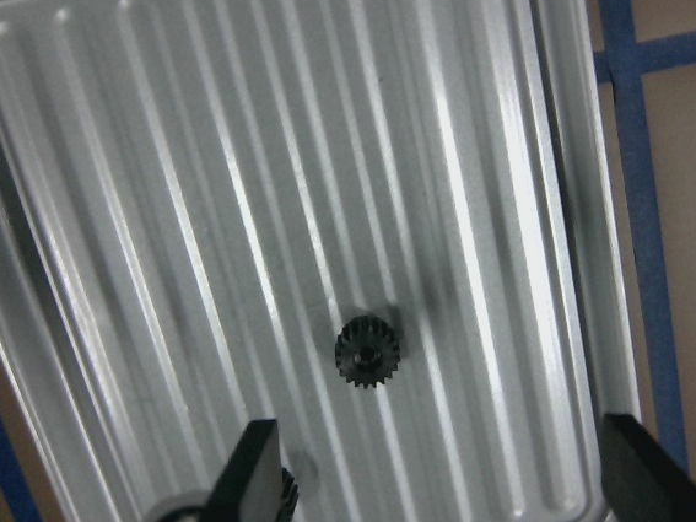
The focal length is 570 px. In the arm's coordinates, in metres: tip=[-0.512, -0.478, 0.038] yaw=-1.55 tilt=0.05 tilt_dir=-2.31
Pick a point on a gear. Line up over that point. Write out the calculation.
Gear: at (366, 343)
Where the gripper would land: (425, 373)
Offset right in the image ≈ -0.020 m
Offset up in the image ≈ 0.015 m
Image right, in the arm's axes = (cos(yaw), sin(yaw)) = (cos(-1.55), sin(-1.55)) = (0.021, -1.000)
Image up, in the arm's axes = (-sin(yaw), cos(yaw)) = (1.000, 0.021)
Move = offset right × image right + offset up × image up = -0.020 × (0.021, -1.000) + 0.015 × (1.000, 0.021) = (0.015, 0.020) m
Target = tip + move = (-0.512, -0.478) + (0.015, 0.020) = (-0.497, -0.458) m
Length of the move = √(0.015² + 0.020²) = 0.025 m
Lined up already (within 0.02 m)? 0.025 ≥ 0.02, so no
